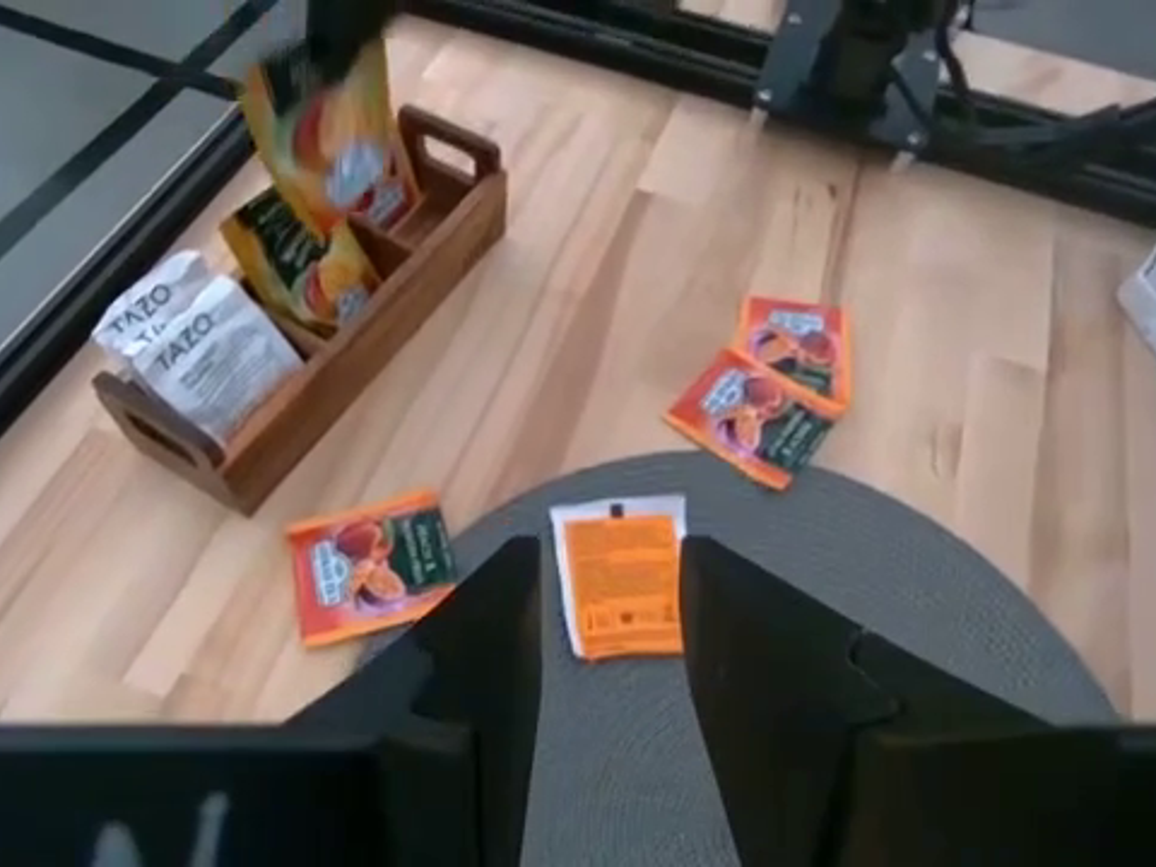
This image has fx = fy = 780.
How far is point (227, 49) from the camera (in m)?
1.981
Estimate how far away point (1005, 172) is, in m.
0.548
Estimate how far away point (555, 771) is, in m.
0.334
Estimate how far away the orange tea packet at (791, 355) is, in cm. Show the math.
Actual size ~ 6.8 cm
Endpoints: (735, 348), (850, 363)
Size in pixels = sqrt((850 - 735)**2 + (363 - 348)**2) = 116 px
Depth = focal length * actual size / size in pixels = 780 * 6.8 / 116 = 45.7 cm
